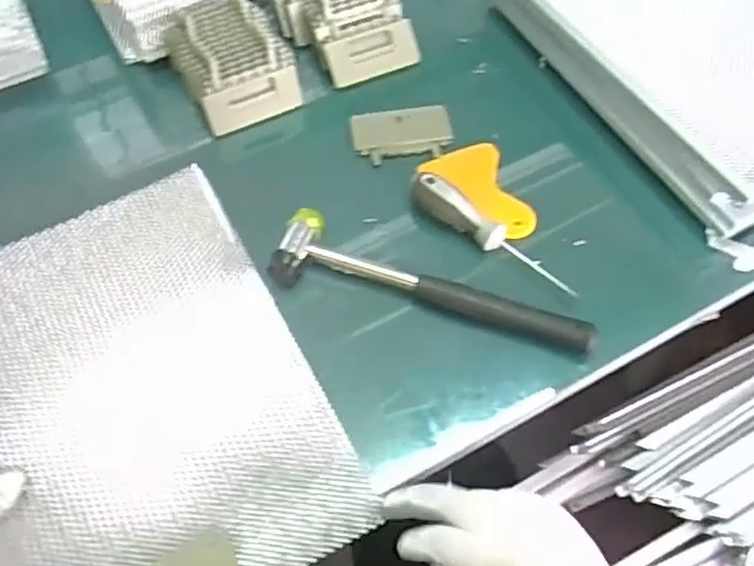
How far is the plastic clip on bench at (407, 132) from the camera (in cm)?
62.5
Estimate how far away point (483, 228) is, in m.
0.54
